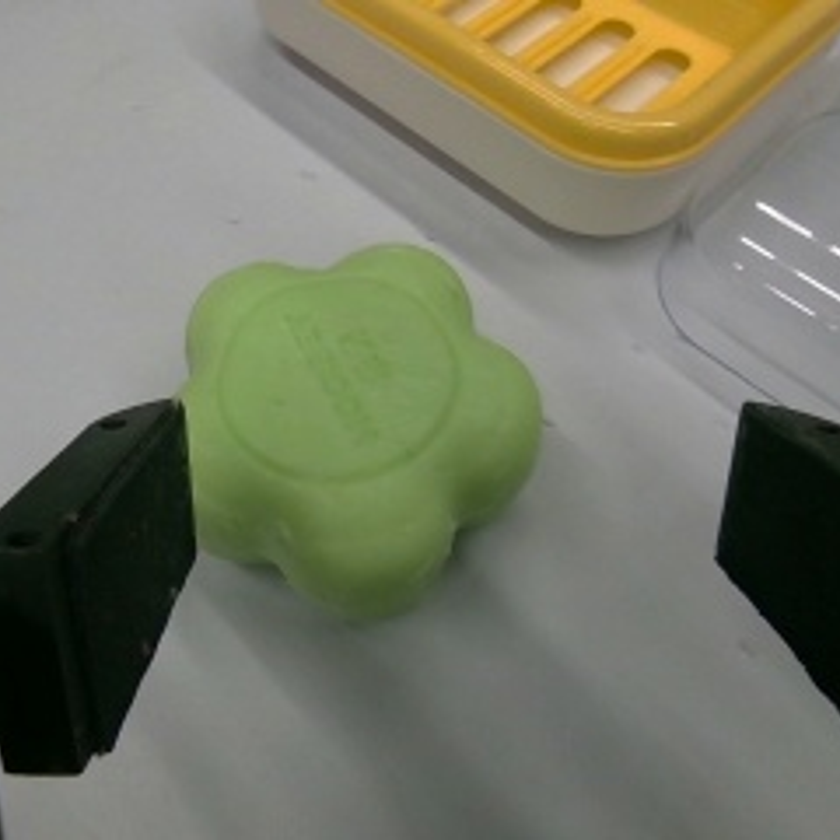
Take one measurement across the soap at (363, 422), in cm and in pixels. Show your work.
Real size ≈ 6.1 cm
Opposite edges: (342, 261), (389, 615)
Apparent size = √((389 - 342)² + (615 - 261)²) = 357 px
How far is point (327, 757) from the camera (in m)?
0.126
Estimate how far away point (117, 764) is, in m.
0.126
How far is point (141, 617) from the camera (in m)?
0.078
